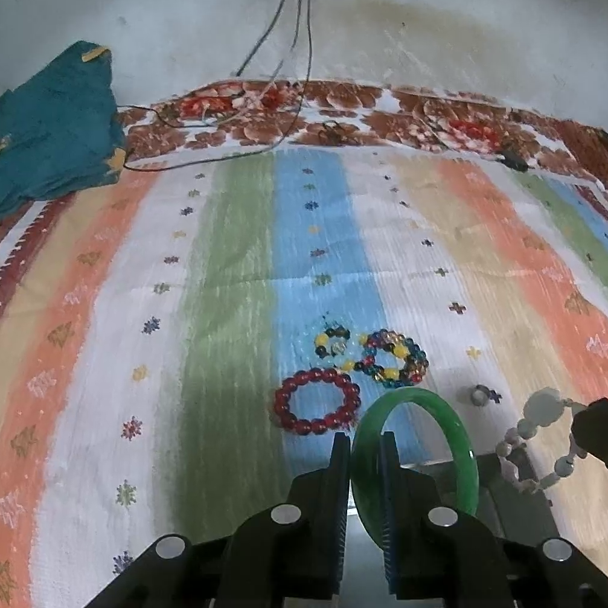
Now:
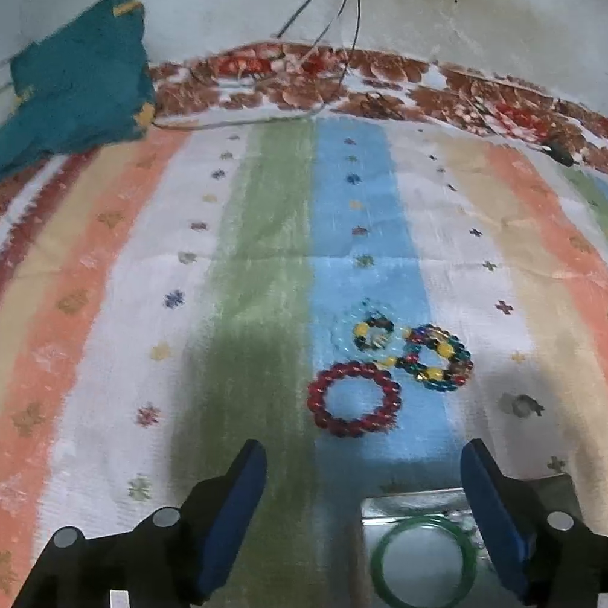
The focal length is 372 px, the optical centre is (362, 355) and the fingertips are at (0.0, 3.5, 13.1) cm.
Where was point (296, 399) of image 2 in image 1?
[263, 406]
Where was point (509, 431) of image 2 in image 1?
[468, 419]
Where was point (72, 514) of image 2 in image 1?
[65, 520]
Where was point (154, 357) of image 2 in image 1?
[136, 378]
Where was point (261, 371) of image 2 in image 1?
[231, 383]
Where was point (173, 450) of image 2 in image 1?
[155, 458]
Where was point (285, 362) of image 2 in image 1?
[252, 374]
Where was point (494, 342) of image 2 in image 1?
[448, 340]
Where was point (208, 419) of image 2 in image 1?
[185, 429]
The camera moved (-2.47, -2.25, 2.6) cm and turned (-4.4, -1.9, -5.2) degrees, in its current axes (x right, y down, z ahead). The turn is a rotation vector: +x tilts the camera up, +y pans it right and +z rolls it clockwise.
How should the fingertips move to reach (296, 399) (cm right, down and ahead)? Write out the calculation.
In image 1: (263, 406)
Lens distortion: small
Without the rotation = (263, 406) rotated by (4.4, 1.9, 5.2) degrees = (274, 368)
Parallax in y = 368 − 399 = -31 px
Pixels from centre = 368 − 355 = 13 px
Depth = (focal length × move down − pixels from centre × move ahead) ÷ parallax = (372 × (-2.25) − 13 × 2.6) ÷ (-31) = (-837 − 33.8) ÷ (-31) = -870.8 ÷ (-31) = 28.1 cm
Right of the camera = (x − centre x) × depth ÷ focal length = (296 − 362) × 28.1 ÷ 372 = -5.0 cm
Down from the camera = (y − centre y) × depth ÷ focal length = (399 − 355) × 28.1 ÷ 372 = 3.3 cm
From the fingertips = (right, down, depth) − fingertips = (-5.0, 3.3, 28.1) − (0.0, 3.5, 13.1) = (-5.0, -0.2, 15.0) cm
Would the fingertips close on that exact spot? no
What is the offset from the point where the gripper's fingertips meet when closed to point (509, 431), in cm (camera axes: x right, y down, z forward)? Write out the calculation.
In image 1: (468, 419)
Lens distortion: too large to triangulate
Depth ≈ 29.4 cm
Right of the camera ≈ 12.5 cm
Down from the camera ≈ 6.4 cm
From the fingertips = (right, down, depth) − fingertips = (12.5, 6.4, 29.4) − (0.0, 3.5, 13.1) = (12.5, 2.9, 16.3) cm
Would the fingertips close on that exact spot? no
